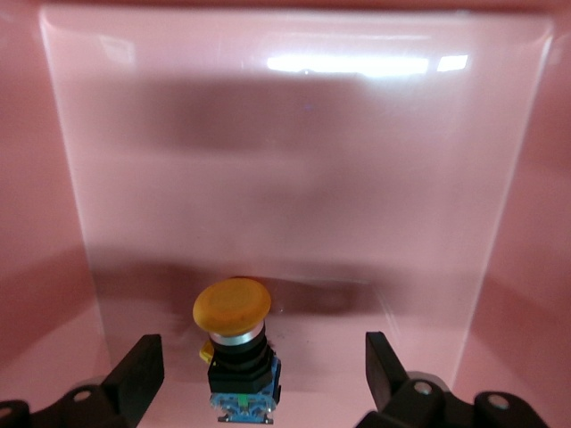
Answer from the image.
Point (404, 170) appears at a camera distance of 6.4 in.
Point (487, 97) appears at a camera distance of 5.8 in.
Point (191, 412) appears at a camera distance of 9.2 in.
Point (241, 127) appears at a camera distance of 6.4 in.
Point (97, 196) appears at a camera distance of 7.1 in.
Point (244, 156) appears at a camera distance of 6.6 in.
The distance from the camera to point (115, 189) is 7.0 in.
